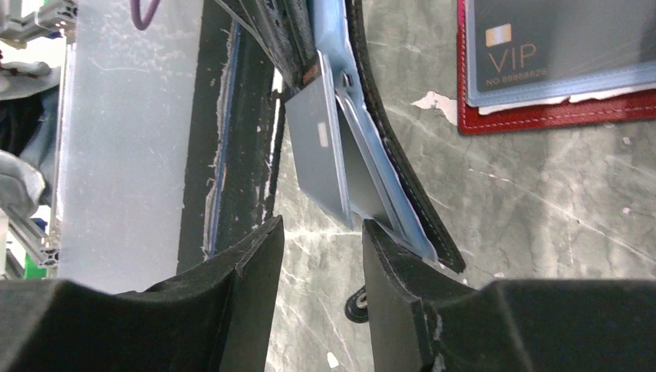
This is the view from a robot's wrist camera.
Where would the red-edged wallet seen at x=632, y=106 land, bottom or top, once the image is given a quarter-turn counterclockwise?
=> Top.
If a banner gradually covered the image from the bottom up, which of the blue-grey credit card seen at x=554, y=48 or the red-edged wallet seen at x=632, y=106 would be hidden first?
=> The red-edged wallet.
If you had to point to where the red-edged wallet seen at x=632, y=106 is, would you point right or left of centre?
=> Right.
